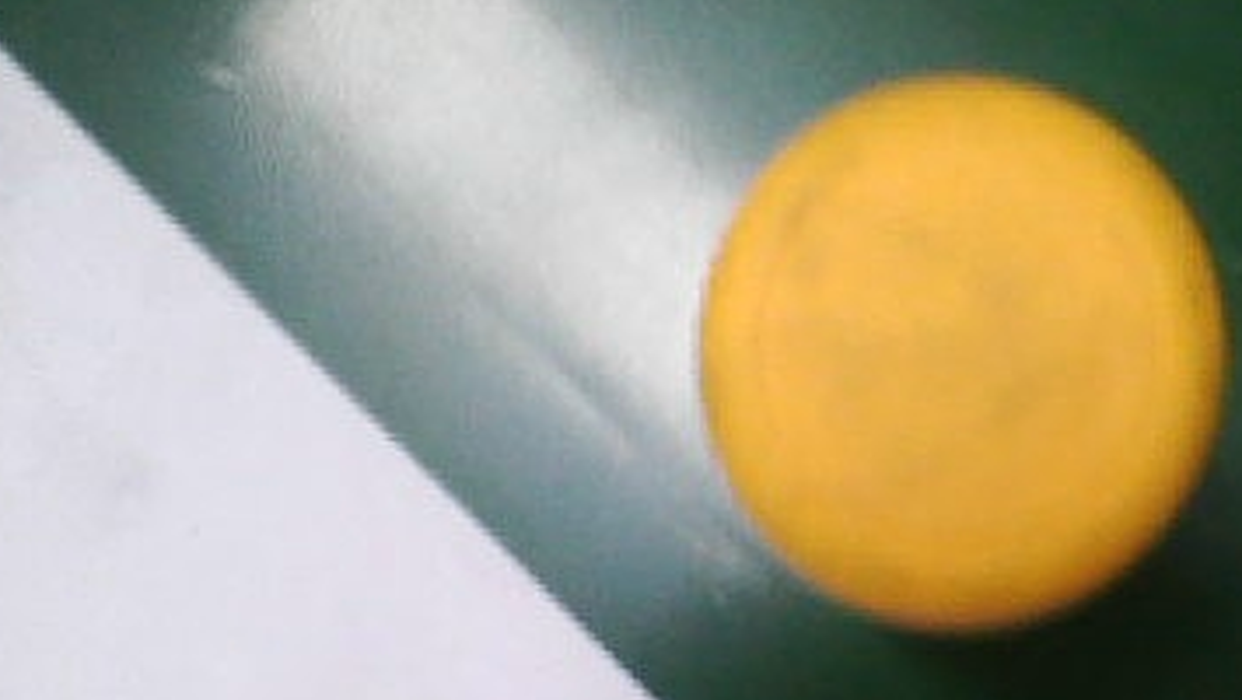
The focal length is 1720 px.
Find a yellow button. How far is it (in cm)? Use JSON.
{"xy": [963, 313], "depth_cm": 9.9}
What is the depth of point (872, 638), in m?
0.193
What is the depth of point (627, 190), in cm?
19.7
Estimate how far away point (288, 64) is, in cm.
20.1
